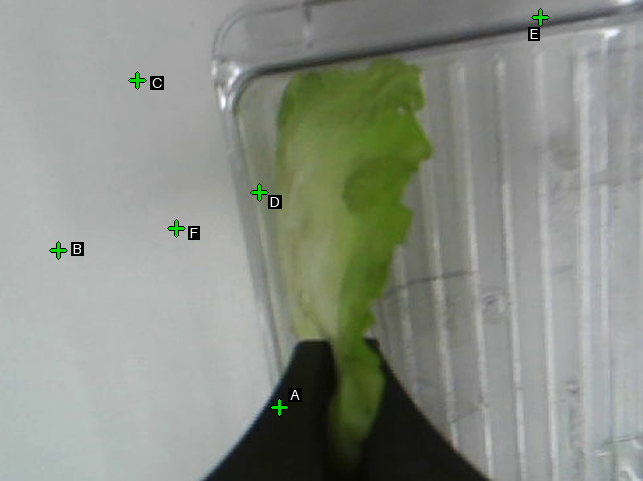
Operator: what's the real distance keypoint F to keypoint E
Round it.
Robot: 12 cm
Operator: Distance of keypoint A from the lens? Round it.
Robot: 9 cm
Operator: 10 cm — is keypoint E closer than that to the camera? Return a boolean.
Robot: false
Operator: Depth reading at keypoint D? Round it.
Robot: 19 cm
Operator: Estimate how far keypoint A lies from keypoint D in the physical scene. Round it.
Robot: 10 cm
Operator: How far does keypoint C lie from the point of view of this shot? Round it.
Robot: 18 cm
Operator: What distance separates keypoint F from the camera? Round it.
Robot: 19 cm
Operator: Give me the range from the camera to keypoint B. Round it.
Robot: 19 cm
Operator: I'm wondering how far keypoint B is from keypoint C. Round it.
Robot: 6 cm
